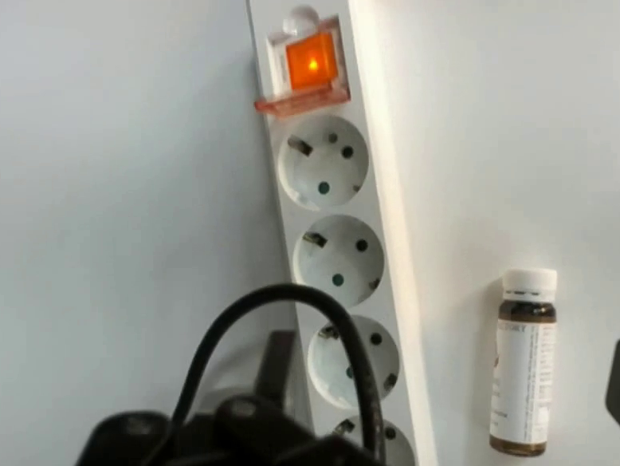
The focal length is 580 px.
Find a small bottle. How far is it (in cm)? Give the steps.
Pixel: (524, 382)
Edge pixels: (517, 456), (530, 269)
Apparent span = sqrt((530 - 517)**2 + (456 - 269)**2) = 187 px
Actual span ~ 7.9 cm
Depth = focal length * actual span / apparent span = 580 * 7.9 / 187 = 24.5 cm
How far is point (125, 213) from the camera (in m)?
0.323
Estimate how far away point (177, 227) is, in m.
0.315
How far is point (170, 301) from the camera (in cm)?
31.8
